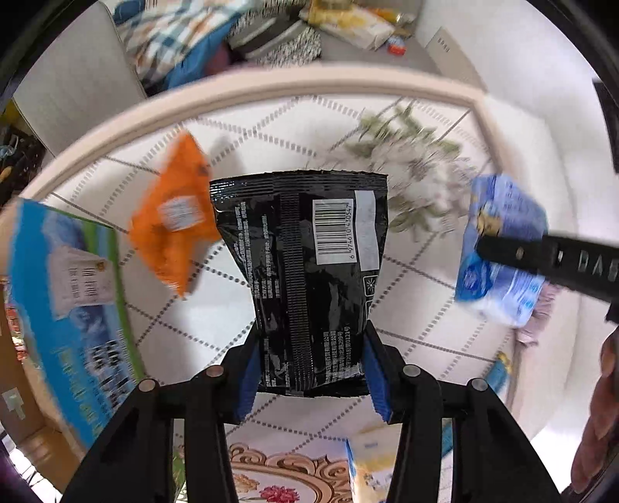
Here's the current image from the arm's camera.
I need to know which is nearer the camera, pixel (176, 220) or pixel (257, 252). -> pixel (257, 252)
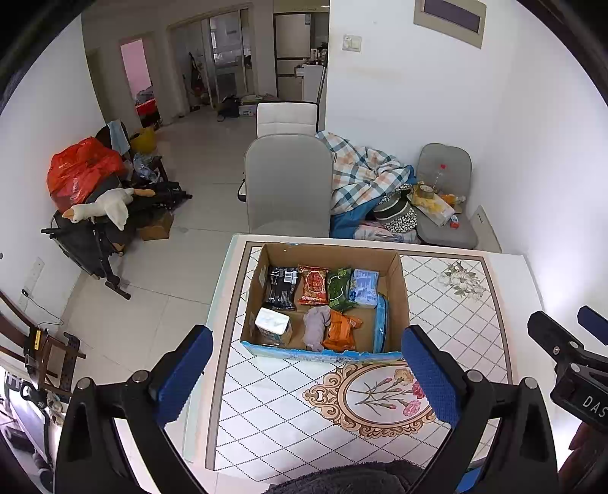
I need to know which is nearer the camera, pixel (306, 426) or pixel (433, 162). -> pixel (306, 426)
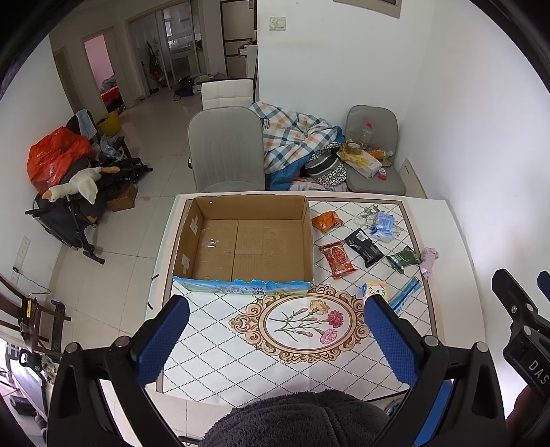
I need to know which is nearer the camera, pixel (442, 254) or pixel (130, 201). -> pixel (442, 254)
